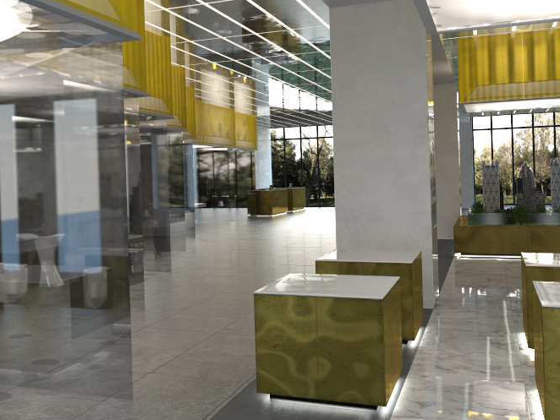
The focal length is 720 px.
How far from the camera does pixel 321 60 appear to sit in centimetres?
2294

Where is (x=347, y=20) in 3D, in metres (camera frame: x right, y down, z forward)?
(1.17, -3.40, 13.32)

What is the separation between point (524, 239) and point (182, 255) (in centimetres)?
932

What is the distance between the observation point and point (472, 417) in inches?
294

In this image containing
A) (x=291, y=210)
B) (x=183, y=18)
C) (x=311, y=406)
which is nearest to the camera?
(x=311, y=406)

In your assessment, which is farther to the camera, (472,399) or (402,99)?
(402,99)

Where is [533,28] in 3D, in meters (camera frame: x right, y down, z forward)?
(6.25, -4.61, 19.70)

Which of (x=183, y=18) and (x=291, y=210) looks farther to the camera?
(x=291, y=210)

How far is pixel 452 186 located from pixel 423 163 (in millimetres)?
13792

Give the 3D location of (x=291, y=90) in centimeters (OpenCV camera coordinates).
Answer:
(43, -499, 3048)

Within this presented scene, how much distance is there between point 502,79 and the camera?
2030 cm

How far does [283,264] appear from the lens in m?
19.7

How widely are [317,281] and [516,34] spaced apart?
46.3 feet

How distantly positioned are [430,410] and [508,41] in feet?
48.4

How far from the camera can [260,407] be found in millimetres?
7534

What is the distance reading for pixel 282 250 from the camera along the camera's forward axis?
23.2 meters

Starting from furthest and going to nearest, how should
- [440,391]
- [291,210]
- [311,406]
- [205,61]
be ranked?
[291,210] → [205,61] → [440,391] → [311,406]

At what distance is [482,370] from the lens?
362 inches

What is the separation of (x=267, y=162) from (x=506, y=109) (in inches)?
1224

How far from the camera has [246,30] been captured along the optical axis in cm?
1758

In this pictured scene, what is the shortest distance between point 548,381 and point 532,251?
14.3m

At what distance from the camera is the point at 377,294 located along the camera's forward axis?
751 cm

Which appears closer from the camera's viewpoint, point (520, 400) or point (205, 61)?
point (520, 400)
